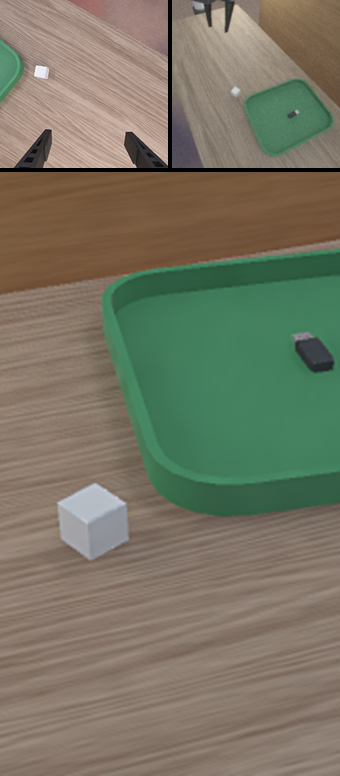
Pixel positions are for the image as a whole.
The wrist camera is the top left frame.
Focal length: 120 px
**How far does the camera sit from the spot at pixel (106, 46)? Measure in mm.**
I'd estimate 321 mm.

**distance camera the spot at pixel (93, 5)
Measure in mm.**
It's about 990 mm away.

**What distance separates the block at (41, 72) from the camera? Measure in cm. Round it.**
The camera is 29 cm from the block at (41, 72).

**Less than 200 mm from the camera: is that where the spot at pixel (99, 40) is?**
No.

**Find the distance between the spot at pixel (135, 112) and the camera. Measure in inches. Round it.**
I'd say 12 in.

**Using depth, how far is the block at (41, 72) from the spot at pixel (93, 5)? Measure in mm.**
I get 933 mm.

